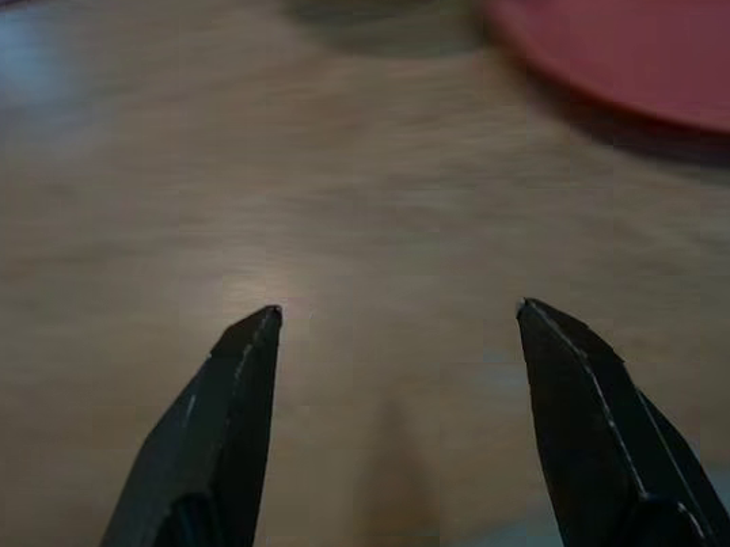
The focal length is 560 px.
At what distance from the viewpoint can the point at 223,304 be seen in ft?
0.62

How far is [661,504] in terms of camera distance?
0.07m

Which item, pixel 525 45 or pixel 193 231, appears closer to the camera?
pixel 193 231

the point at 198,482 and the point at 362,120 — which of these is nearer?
the point at 198,482

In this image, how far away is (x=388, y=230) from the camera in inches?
8.12

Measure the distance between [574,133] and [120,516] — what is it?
22.0 centimetres

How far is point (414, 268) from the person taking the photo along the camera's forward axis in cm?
19.5

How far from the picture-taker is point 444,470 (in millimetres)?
152

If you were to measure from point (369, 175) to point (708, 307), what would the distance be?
0.13 m

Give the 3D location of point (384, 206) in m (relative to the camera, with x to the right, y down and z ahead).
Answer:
(0.008, -0.026, 0.214)

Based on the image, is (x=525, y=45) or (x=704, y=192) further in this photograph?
(x=525, y=45)

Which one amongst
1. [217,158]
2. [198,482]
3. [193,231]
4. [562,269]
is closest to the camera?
[198,482]

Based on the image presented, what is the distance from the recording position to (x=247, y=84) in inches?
10.50

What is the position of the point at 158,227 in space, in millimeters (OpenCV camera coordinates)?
(-81, -19, 216)

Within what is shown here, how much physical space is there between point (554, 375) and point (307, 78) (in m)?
0.22

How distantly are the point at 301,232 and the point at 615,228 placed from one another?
115 mm

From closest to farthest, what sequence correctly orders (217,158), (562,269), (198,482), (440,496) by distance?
(198,482) < (440,496) < (562,269) < (217,158)

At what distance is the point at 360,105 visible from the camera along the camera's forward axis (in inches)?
9.89

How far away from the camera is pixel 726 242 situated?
192mm

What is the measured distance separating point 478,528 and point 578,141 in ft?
0.52

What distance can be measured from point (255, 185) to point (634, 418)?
7.06 inches

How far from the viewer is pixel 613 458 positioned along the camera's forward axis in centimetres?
7.3

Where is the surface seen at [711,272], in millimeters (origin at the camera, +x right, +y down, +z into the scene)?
(116, -1, 185)
